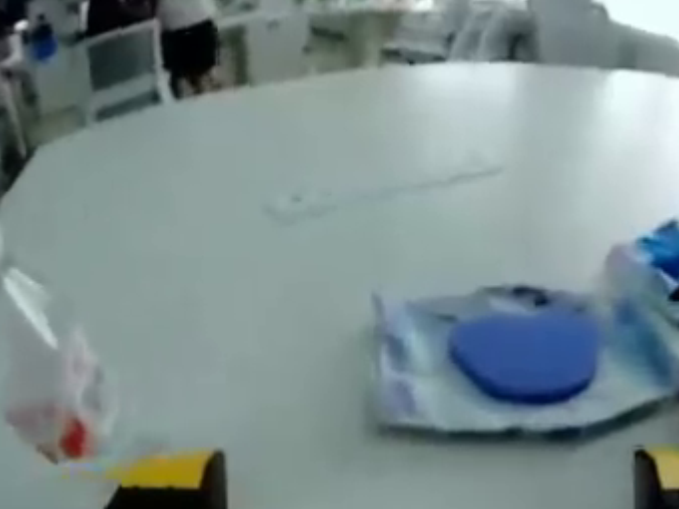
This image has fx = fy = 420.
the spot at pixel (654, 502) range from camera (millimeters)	62
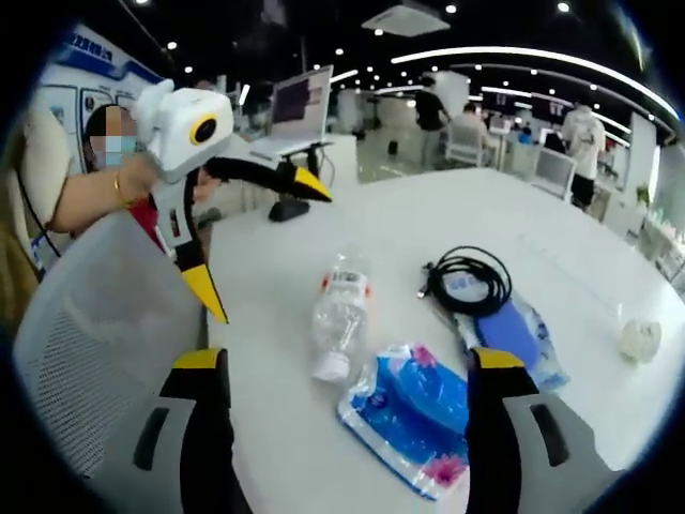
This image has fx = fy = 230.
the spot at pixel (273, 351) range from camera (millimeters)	221
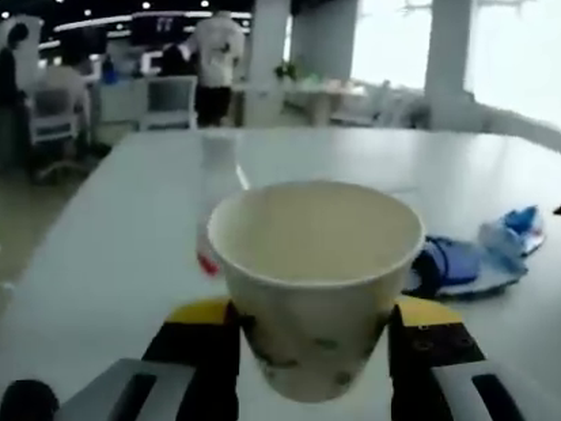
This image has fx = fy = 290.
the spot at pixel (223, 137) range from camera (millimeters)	195
